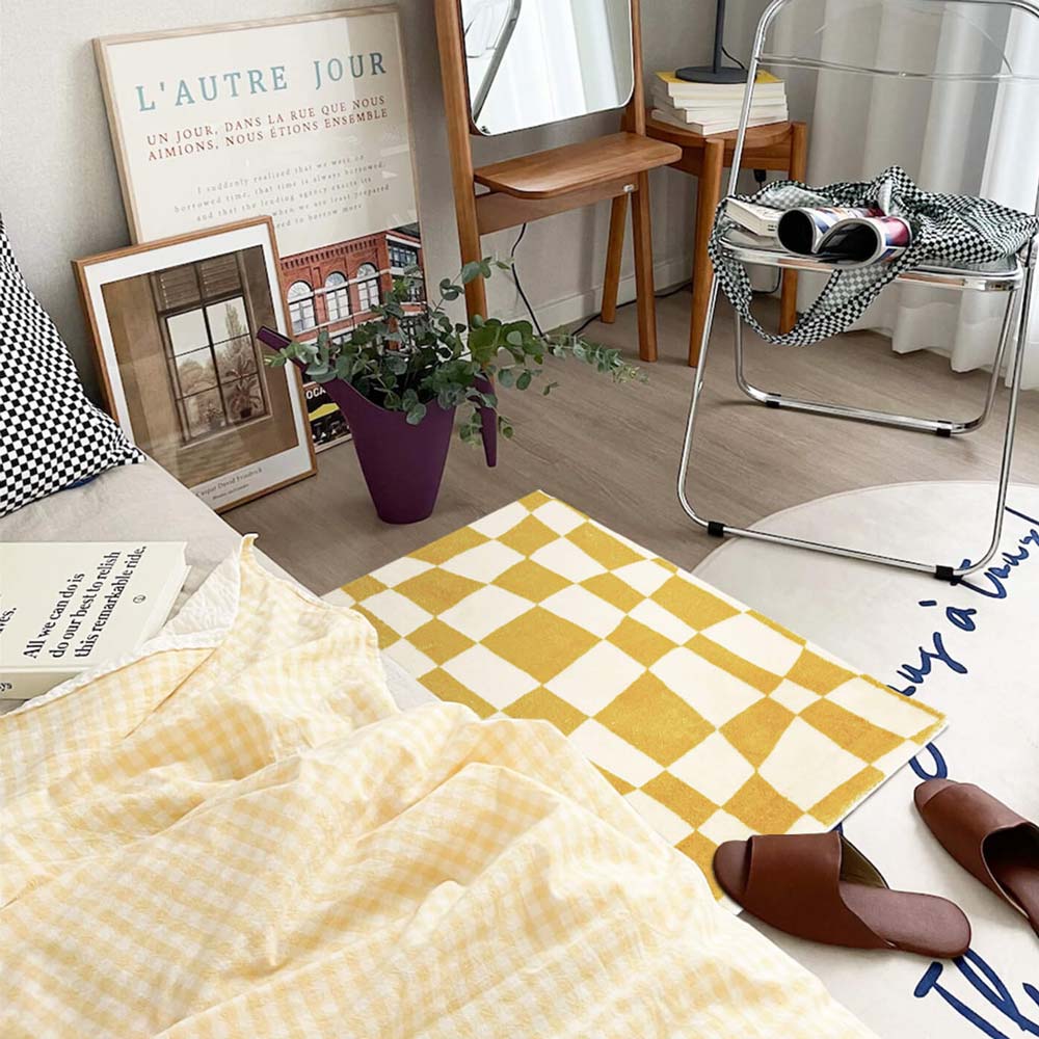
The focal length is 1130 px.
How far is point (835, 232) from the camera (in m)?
1.849
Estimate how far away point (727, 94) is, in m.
2.588
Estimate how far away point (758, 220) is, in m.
1.935
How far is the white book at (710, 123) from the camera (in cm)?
259.0
